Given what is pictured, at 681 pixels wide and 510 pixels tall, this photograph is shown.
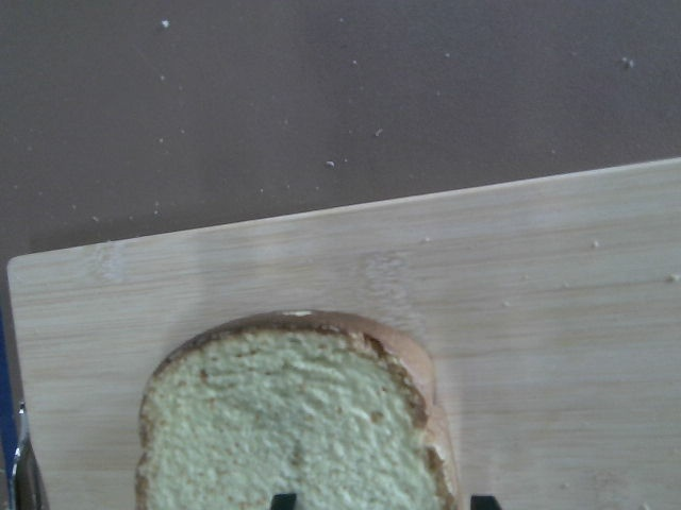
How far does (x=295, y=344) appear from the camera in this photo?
0.528ft

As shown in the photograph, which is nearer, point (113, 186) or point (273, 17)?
point (273, 17)

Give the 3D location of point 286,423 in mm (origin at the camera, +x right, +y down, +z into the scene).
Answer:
(-18, 56, 163)

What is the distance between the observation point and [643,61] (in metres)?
0.159

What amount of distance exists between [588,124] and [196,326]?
156 millimetres

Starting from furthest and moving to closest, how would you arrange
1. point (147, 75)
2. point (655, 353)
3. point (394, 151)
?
point (147, 75)
point (394, 151)
point (655, 353)

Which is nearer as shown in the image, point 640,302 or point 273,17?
point 640,302

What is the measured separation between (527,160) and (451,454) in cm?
10.2

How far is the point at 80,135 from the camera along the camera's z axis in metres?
0.215

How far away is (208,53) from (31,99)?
9.0 cm

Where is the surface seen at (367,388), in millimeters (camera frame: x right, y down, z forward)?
(8, 43, 156)

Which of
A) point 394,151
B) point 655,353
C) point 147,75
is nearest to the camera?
point 655,353

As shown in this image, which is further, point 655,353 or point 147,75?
point 147,75

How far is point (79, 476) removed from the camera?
20.0cm

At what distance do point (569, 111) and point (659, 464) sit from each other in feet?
0.380

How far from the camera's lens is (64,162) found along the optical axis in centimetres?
21.7

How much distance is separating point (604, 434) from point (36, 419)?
21.6cm

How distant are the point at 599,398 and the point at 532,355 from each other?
24 mm

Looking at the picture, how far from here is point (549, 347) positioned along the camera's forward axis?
15.5 cm

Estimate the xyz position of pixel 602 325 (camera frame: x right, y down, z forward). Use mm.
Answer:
(80, 22, 151)

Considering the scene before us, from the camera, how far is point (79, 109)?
0.703ft

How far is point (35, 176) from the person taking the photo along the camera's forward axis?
0.727ft

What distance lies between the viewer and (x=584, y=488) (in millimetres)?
155
